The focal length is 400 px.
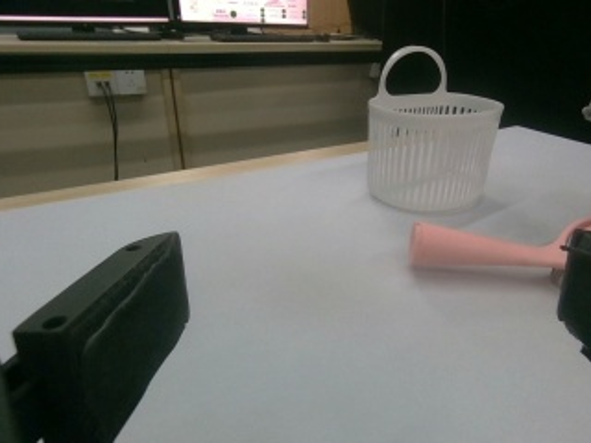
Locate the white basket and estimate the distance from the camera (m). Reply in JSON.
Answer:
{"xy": [433, 146], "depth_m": 0.335}

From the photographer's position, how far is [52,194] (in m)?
0.470

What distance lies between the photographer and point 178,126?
150.4 centimetres

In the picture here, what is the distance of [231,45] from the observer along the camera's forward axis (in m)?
1.362

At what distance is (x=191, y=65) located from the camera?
1.358 metres

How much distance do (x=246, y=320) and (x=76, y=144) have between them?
1.338 meters

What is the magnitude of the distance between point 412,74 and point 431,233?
1.321m

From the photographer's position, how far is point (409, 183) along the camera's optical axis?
14.14 inches

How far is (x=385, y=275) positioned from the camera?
0.283 meters

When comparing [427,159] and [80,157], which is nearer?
[427,159]

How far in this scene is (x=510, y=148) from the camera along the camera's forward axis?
553 mm

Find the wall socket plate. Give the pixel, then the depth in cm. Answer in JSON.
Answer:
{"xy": [115, 83], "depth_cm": 131.8}

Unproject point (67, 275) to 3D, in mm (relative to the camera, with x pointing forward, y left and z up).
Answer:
(290, 156, -38)

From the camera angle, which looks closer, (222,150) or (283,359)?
(283,359)

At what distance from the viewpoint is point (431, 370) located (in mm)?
206

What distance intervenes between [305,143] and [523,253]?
5.172ft

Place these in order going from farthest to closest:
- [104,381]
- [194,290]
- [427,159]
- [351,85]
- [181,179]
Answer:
[351,85], [181,179], [427,159], [194,290], [104,381]

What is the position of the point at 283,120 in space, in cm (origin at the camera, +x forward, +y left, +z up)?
(169.8, 4.6, 42.3)

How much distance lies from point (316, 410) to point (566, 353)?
145mm
